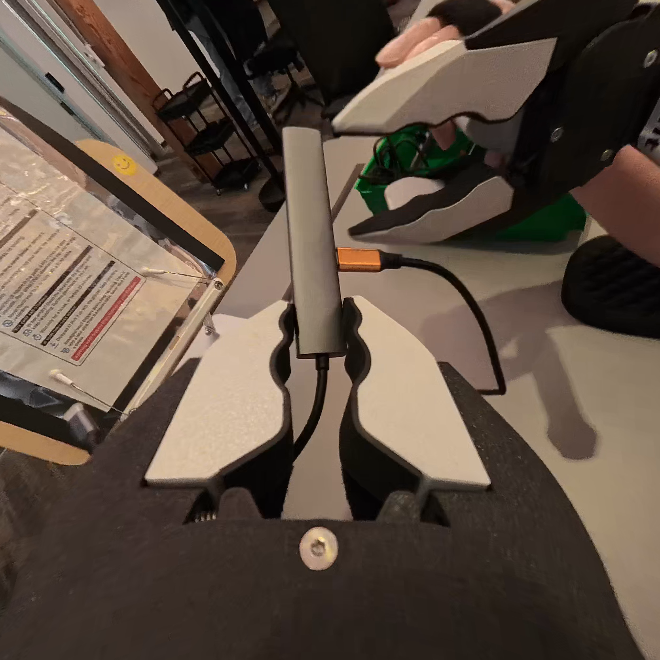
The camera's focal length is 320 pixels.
1. Need depth of the point at x=657, y=650 from the camera.
0.23 metres.
2. Estimate the real-world distance between the point at x=65, y=72 and the point at x=265, y=124.
2.26 metres.
3. depth of the point at x=385, y=452
0.07 metres.
4. Depth of the point at x=65, y=72 from the viewer?
2.92 metres.
5. Depth of the point at x=241, y=219 from the viewer?
2.32 metres.
6. Tell me how far into the scene the point at x=421, y=201 sits, measured from the camera.
0.17 metres.
7. distance the point at x=421, y=201 and the point at x=657, y=650
0.34 metres.
8. Give me the range from the camera to the point at x=265, y=124.
2.39 metres.
